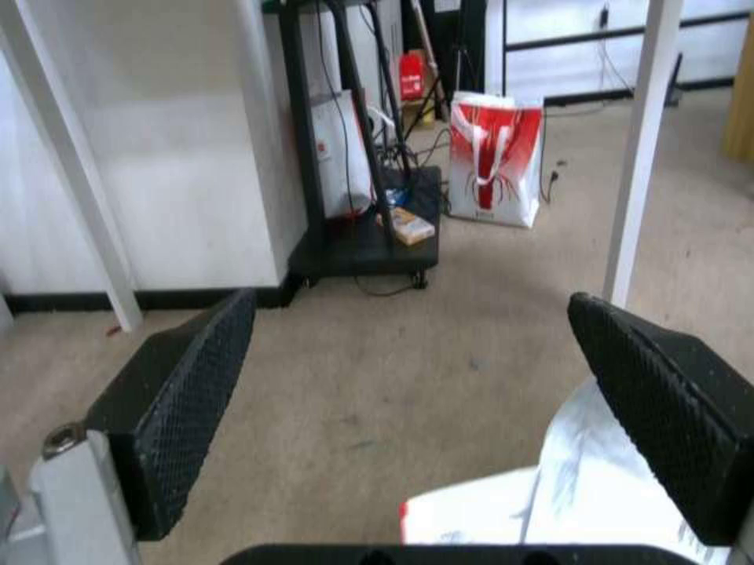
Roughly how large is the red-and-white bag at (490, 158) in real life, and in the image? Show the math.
True size ≈ 27.2 cm
Edge pixels: (451, 157), (538, 161)
Apparent size = sqrt((538 - 451)^2 + (161 - 157)^2) = 87 px
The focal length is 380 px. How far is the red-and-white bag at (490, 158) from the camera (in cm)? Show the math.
Distance = focal length * true size / apparent size = 380 * 27.2 / 87 = 118.8 cm
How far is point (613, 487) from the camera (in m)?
0.28
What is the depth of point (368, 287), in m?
1.04
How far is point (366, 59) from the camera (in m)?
1.51
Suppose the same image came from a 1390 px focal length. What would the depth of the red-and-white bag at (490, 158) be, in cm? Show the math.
Distance = focal length * true size / apparent size = 1390 * 27.2 / 87 = 434.6 cm
